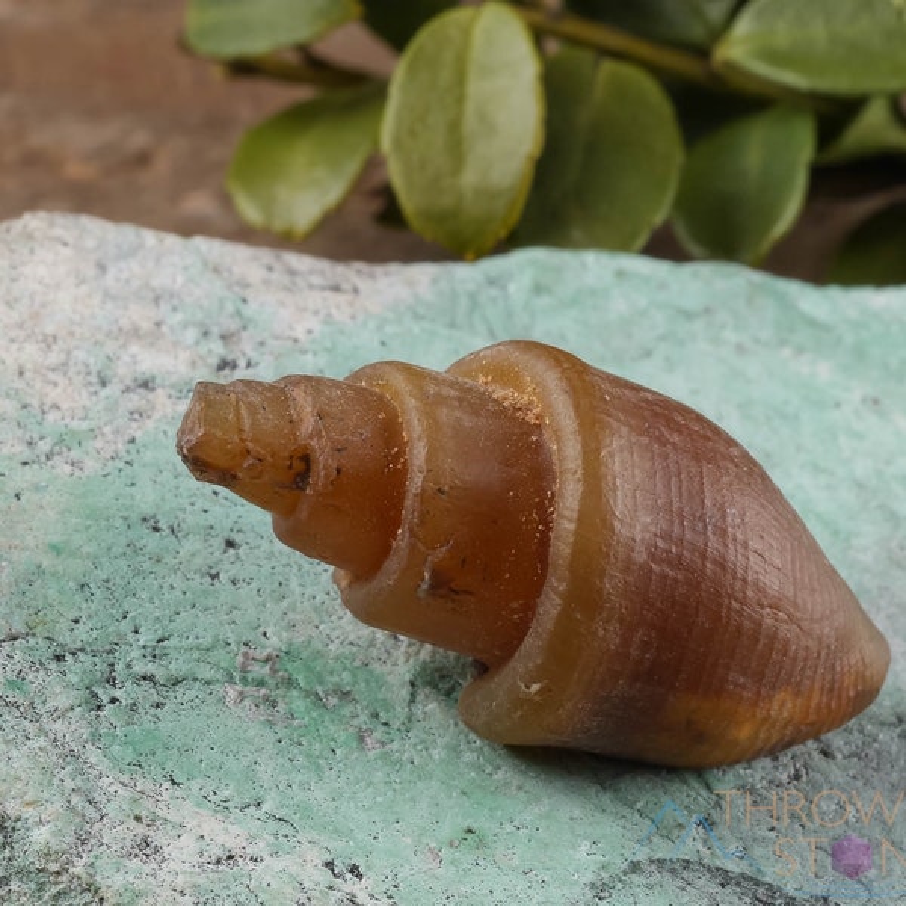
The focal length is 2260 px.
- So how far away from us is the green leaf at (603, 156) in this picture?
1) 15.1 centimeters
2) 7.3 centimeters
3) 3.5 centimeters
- 1) 15.1 centimeters
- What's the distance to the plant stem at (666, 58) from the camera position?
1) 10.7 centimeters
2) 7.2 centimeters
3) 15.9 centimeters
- 3) 15.9 centimeters
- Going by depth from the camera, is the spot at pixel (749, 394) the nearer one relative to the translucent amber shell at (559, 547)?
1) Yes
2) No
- 2) No
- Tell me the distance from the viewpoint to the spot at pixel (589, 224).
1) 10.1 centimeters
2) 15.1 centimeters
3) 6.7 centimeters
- 2) 15.1 centimeters
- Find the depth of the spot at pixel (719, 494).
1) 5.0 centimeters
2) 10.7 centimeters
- 2) 10.7 centimeters
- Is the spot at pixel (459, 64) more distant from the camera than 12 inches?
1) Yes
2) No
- 2) No
